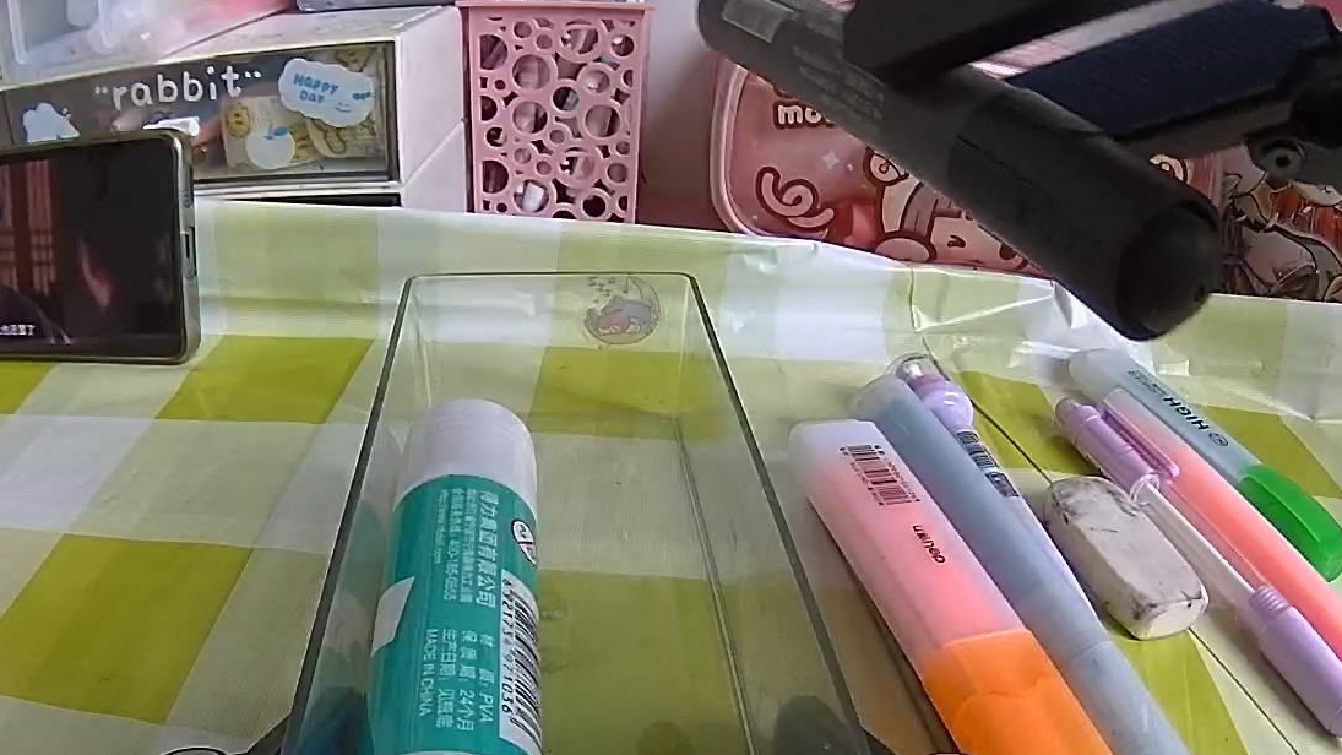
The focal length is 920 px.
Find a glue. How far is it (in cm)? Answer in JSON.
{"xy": [458, 610], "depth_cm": 14.6}
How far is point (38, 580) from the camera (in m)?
0.193
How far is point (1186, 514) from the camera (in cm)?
21.1
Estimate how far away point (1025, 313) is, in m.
0.296
